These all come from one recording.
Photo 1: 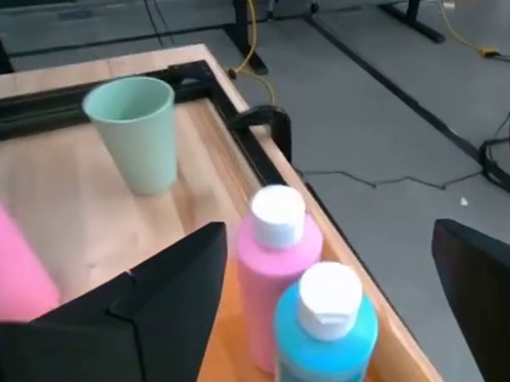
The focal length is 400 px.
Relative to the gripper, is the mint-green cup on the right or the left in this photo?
Left.
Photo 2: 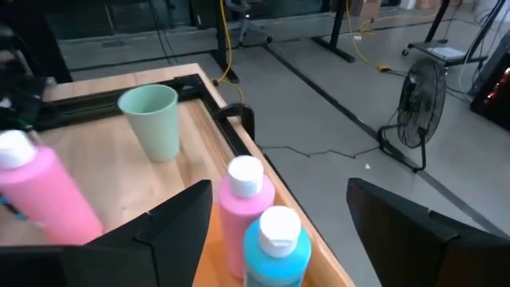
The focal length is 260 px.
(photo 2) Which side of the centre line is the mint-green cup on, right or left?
Left.
